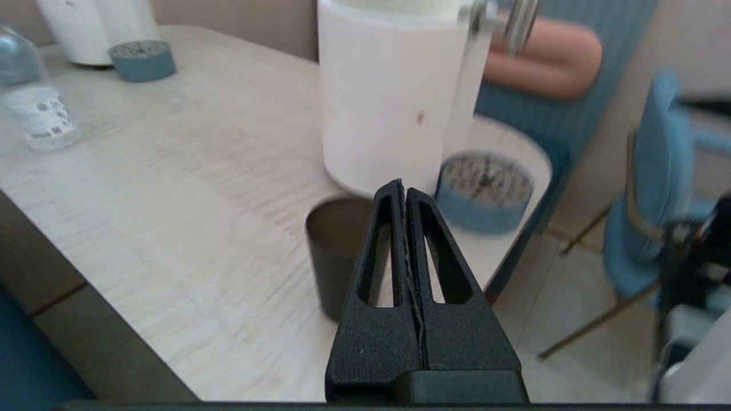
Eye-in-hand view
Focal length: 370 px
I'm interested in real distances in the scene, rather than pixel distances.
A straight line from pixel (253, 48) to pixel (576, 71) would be ninety-eight centimetres long.
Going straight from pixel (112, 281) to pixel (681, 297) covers seventy-one centimetres.
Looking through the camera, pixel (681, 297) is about forty-nine centimetres away.
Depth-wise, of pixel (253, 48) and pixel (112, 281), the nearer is pixel (112, 281).
